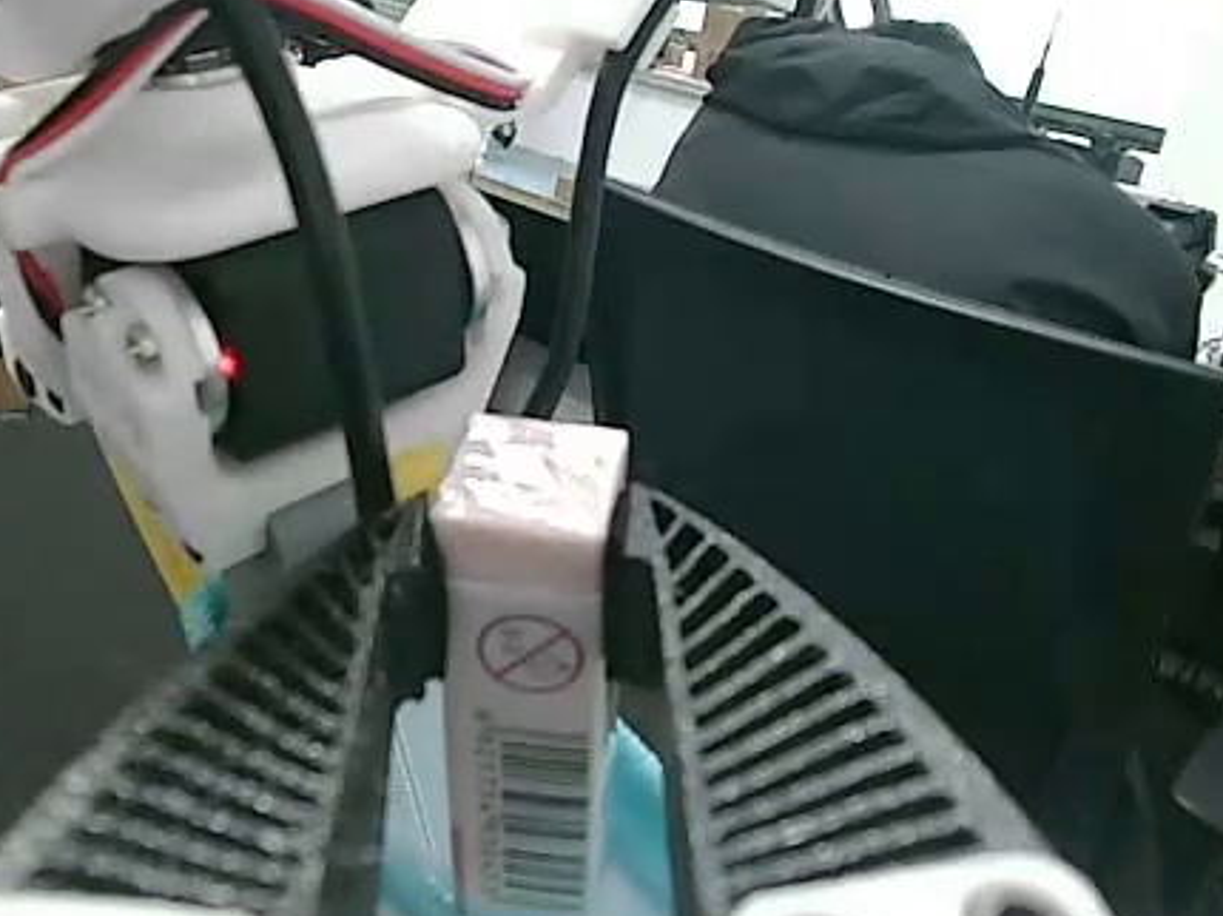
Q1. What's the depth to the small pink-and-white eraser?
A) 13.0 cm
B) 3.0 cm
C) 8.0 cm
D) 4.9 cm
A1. A

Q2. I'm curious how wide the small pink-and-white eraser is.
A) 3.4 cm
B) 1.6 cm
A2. B

